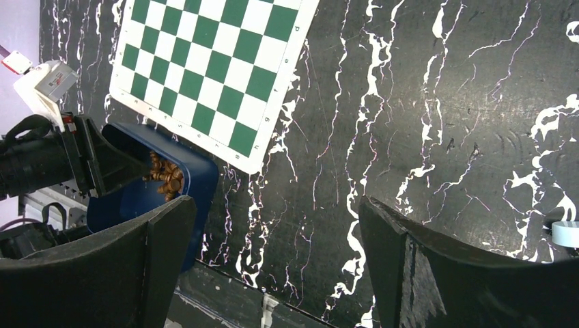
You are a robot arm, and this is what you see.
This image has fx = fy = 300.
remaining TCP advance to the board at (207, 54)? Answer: approx. 29.6 centimetres
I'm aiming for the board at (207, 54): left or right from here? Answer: left
